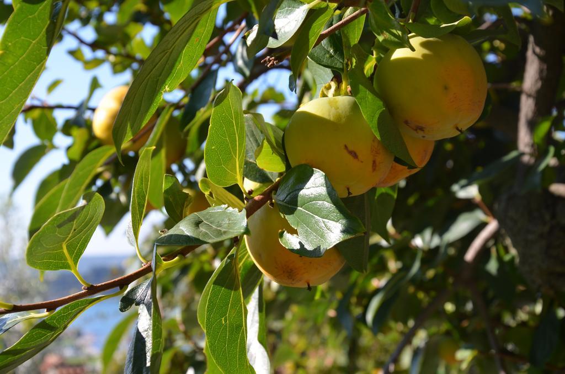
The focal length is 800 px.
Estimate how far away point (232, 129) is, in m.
0.526
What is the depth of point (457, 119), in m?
0.509
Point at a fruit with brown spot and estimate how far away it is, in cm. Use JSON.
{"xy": [283, 257], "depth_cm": 52.4}
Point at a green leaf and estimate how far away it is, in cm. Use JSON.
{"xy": [165, 69], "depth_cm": 55.6}
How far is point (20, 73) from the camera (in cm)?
51.6
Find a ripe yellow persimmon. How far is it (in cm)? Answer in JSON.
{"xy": [432, 86], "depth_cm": 49.8}
